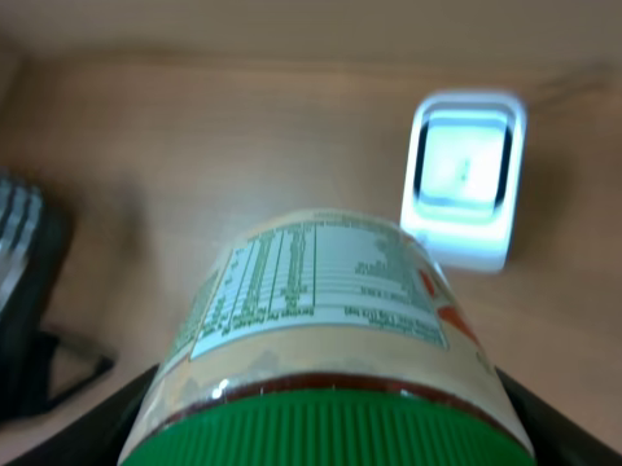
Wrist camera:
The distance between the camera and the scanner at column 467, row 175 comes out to 0.334 m.
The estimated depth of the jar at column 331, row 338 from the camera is 0.059 m.
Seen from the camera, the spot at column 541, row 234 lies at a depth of 0.361 m.
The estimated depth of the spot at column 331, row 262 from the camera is 0.076 m.
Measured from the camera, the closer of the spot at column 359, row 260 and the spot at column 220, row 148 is the spot at column 359, row 260.
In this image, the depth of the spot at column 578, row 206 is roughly 0.356 m.
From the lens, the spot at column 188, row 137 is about 0.563 m away.
